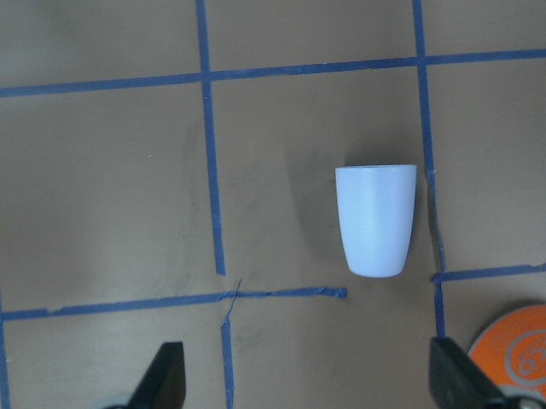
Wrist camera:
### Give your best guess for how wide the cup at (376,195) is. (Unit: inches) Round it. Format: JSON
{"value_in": 3}

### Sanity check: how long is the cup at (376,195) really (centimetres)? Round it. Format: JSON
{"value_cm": 11}

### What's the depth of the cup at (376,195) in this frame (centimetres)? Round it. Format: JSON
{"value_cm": 37}

